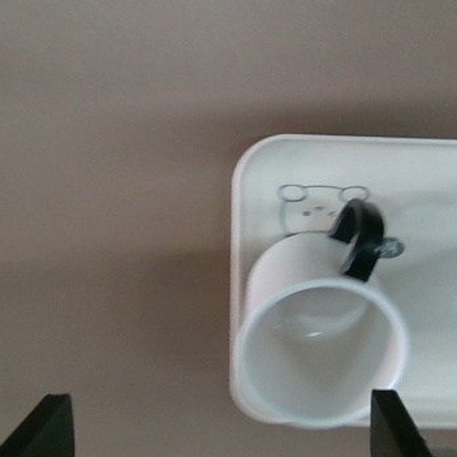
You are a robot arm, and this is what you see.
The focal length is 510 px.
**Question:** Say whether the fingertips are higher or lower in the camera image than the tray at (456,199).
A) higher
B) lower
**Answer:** B

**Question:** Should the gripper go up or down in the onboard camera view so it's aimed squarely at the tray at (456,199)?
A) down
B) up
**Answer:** B

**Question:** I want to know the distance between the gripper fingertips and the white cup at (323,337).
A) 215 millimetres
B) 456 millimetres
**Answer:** A

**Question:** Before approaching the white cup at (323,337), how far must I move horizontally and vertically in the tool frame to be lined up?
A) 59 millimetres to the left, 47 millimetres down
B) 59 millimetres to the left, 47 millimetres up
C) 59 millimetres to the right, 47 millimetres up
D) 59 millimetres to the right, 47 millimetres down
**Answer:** D

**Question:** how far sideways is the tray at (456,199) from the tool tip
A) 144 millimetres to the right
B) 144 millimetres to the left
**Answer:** A

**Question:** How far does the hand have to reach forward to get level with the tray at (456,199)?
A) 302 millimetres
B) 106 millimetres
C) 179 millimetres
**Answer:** C

